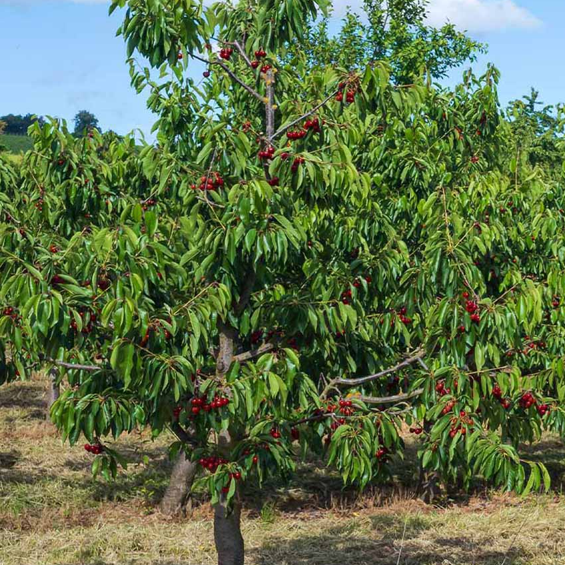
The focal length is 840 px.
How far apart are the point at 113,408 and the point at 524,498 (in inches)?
364

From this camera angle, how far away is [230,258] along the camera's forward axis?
5463mm

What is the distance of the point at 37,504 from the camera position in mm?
11610

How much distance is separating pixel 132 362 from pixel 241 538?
292 cm

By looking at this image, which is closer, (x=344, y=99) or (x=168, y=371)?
(x=168, y=371)

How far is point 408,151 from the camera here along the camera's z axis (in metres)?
10.3

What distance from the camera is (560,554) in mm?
9921

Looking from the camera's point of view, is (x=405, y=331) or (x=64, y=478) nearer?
(x=405, y=331)

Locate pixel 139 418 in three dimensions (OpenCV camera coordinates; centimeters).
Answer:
(-92, 87, 537)

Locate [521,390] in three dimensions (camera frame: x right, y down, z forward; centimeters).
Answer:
(211, 96, 747)

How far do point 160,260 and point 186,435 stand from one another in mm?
1601

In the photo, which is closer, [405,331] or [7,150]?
[405,331]

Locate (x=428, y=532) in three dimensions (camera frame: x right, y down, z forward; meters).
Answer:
(1.88, 3.22, 10.88)

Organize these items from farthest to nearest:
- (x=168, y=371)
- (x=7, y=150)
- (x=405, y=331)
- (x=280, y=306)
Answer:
(x=7, y=150), (x=405, y=331), (x=280, y=306), (x=168, y=371)

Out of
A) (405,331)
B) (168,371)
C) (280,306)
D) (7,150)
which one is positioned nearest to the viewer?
(168,371)

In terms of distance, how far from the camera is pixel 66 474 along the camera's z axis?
13.4m

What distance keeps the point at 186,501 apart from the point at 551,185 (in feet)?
21.8

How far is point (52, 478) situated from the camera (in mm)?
13052

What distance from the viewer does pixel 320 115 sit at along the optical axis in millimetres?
6204

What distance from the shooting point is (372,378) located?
6494 millimetres

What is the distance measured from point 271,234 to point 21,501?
26.0 feet

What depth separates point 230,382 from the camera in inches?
216

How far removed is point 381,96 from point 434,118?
5.58 m
